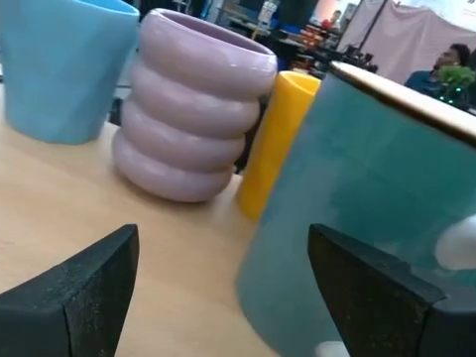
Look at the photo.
Does the mug at x=399, y=164 come before or after the image centre in a left-to-right scan?
Options: before | after
after
Which is nearer the left edge of the frame, the white handle at x=475, y=246 or the mug at x=399, y=164?
Options: the white handle | the mug
the mug
